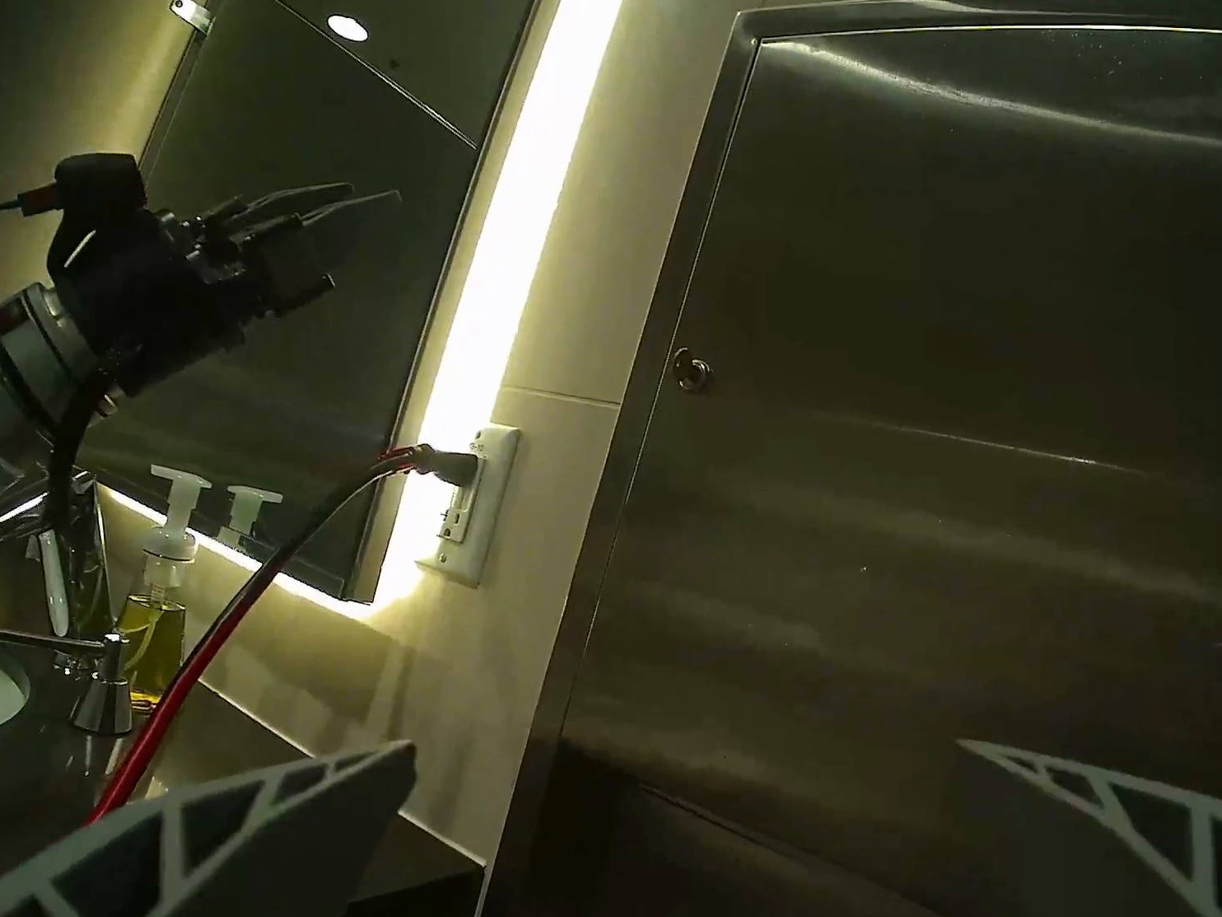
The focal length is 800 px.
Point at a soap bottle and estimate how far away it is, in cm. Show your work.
Pixel: (149, 620)
Edges: (139, 708), (177, 470)
Size in the image = √((177 - 139)² + (708 - 470)²) = 241 px
True size ≈ 20.0 cm
Distance from the camera = focal length · true size / size in the image = 800 · 20.0 / 241 = 66.4 cm
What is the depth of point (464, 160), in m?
0.582
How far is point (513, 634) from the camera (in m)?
0.562
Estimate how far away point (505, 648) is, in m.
0.564
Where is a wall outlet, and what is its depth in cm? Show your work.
Pixel: (472, 518)
Edges: (447, 576), (505, 426)
Size in the image = √((505 - 447)² + (576 - 426)²) = 161 px
True size ≈ 12.0 cm
Distance from the camera = focal length · true size / size in the image = 800 · 12.0 / 161 = 59.6 cm
